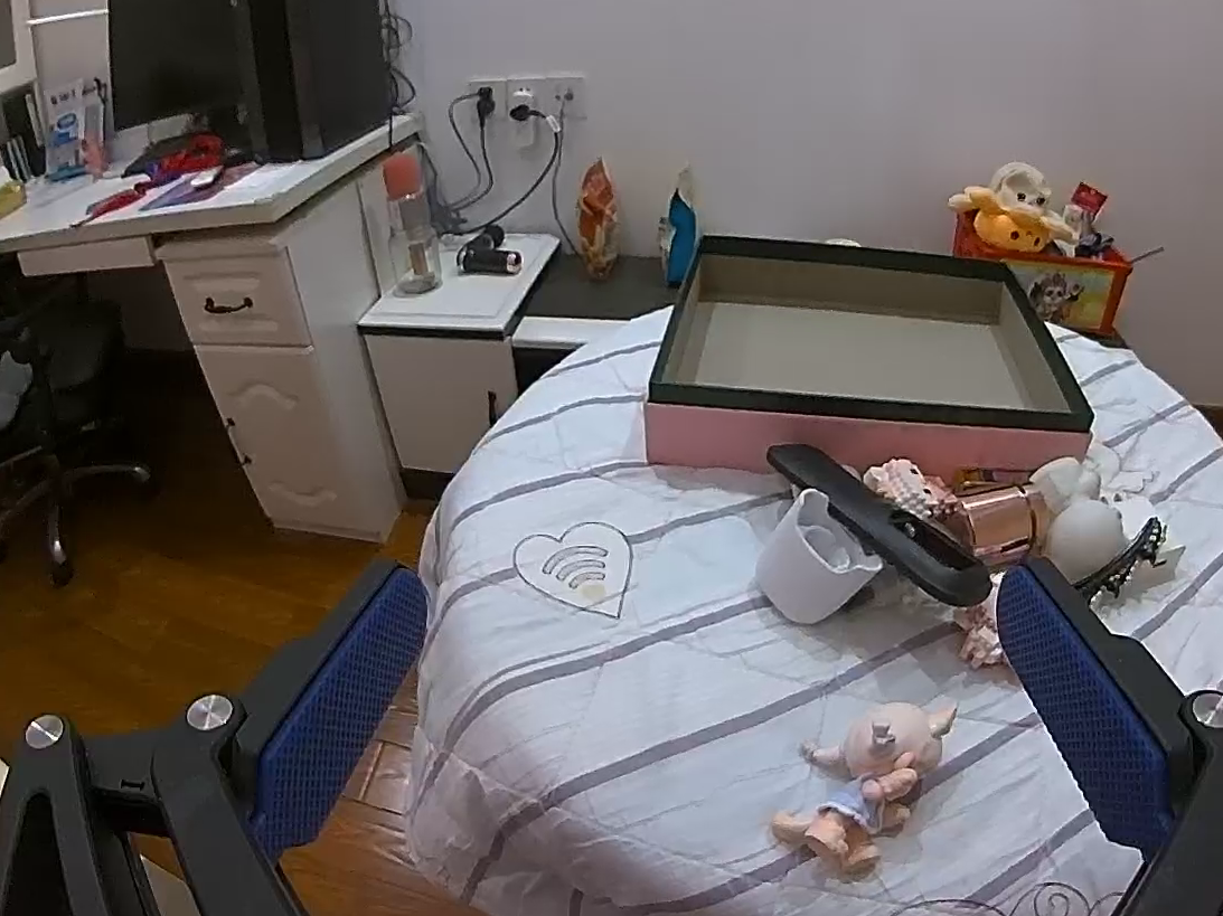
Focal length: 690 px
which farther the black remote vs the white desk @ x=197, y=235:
The white desk
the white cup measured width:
5.4 centimetres
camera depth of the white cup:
31.9 centimetres
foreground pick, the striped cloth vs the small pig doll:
The small pig doll
